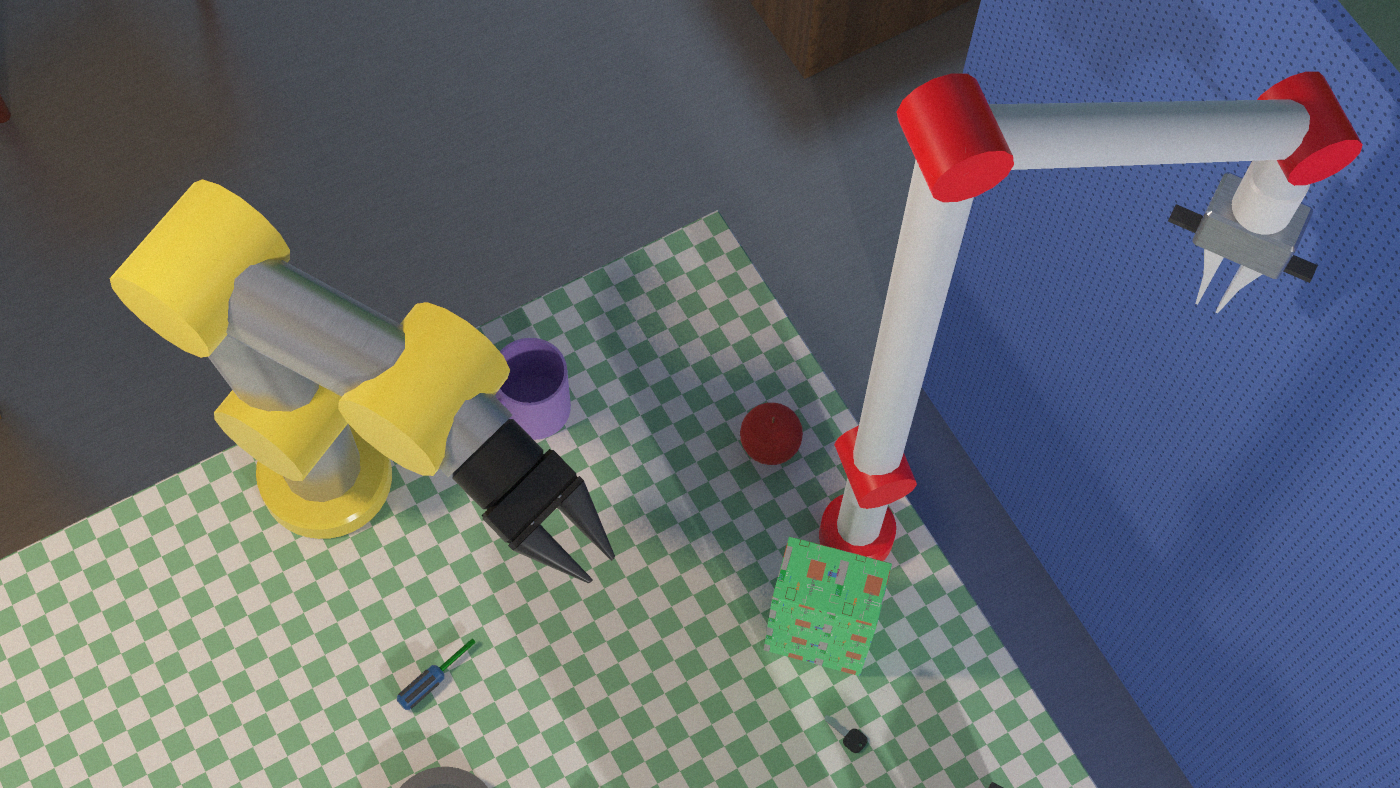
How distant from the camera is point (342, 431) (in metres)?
1.868

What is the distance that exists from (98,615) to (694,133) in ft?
4.537

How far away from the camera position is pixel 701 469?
2016 mm

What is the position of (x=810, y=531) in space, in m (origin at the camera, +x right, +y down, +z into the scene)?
(0.115, 0.143, 1.989)

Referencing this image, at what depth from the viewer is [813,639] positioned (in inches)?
73.22

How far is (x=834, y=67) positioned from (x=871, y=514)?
4.466 feet

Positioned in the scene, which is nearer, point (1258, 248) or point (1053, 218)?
point (1258, 248)

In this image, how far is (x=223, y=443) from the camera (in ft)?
9.089

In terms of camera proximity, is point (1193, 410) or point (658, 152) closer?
point (1193, 410)

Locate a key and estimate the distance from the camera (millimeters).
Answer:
[849,736], 1896 millimeters

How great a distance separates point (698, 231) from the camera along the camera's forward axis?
2.136 m

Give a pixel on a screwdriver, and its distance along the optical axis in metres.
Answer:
(427, 681), 1.893 metres

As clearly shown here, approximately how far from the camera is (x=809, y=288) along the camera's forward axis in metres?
2.895

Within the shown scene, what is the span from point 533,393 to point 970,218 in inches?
25.74

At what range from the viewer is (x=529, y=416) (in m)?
1.971

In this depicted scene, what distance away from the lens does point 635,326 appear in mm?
2085

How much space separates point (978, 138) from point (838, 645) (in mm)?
734

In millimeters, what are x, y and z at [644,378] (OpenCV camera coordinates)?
(-60, -17, 2059)
